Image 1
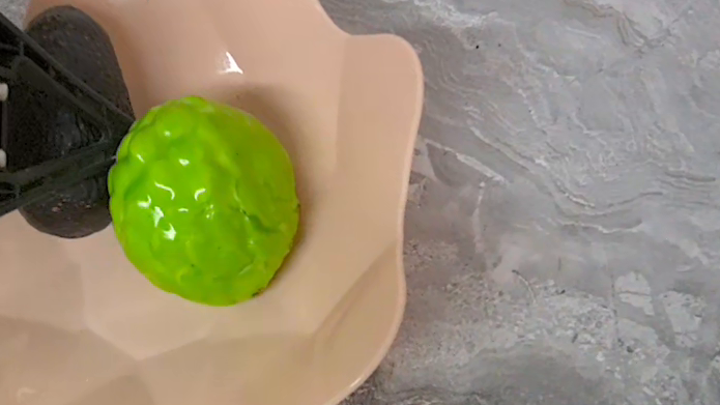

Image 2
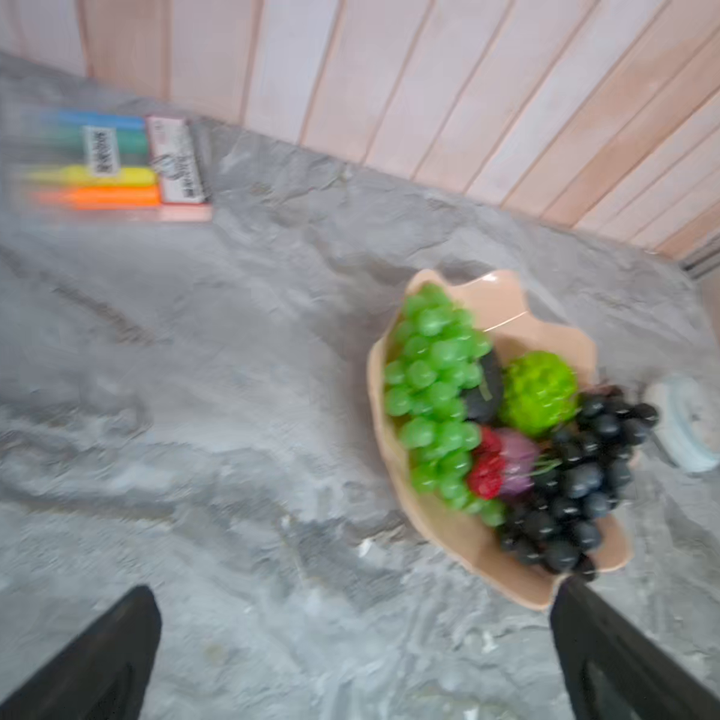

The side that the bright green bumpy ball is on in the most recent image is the right.
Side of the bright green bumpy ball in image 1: left.
